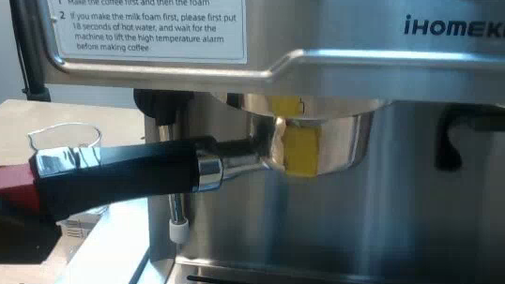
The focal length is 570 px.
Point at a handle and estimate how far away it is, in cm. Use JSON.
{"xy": [78, 180], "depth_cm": 24.6}
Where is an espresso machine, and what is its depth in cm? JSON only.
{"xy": [334, 203], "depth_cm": 34.8}
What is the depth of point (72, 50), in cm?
21.0
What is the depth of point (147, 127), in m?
0.350
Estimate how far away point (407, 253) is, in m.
0.357
